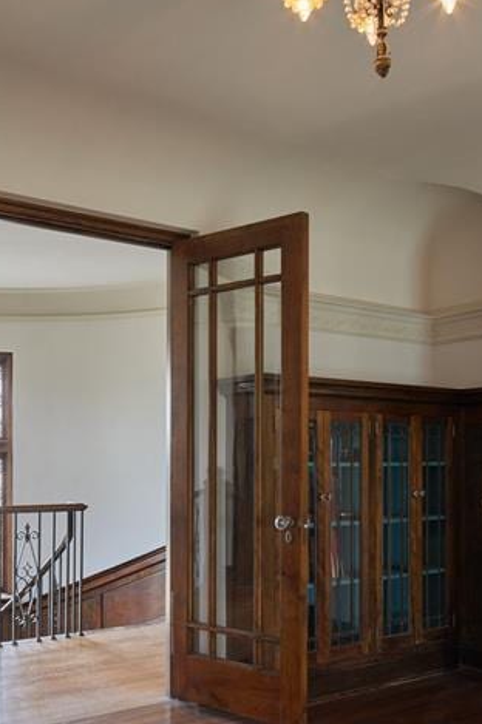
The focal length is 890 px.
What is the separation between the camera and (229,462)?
170 inches

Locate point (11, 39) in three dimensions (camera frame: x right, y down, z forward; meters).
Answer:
(-0.94, -1.32, 3.58)

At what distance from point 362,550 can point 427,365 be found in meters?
1.47

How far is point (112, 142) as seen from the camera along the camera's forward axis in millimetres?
4221

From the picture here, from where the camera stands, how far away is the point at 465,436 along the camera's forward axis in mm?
5229

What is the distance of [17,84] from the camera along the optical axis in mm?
3871

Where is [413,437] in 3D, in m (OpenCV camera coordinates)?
(0.98, 0.43, 5.03)

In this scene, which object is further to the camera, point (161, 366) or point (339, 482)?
point (161, 366)

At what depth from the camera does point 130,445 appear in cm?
854

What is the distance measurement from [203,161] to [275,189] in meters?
0.54

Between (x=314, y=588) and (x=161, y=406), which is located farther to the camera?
(x=161, y=406)

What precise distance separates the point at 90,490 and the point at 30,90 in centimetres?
531

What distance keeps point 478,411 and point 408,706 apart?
169 cm

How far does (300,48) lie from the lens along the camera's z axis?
3.68 meters

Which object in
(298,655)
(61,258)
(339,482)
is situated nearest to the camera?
(298,655)

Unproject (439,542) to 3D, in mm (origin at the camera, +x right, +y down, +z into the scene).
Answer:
(1150, 1045, 5148)

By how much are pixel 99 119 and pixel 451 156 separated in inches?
77.3

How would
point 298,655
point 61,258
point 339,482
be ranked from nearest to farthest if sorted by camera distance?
point 298,655
point 339,482
point 61,258

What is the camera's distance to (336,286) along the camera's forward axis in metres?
5.33

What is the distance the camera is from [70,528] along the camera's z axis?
646cm

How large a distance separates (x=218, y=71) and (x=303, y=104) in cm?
54

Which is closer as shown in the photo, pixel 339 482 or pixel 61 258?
pixel 339 482

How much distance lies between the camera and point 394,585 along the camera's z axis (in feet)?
16.1
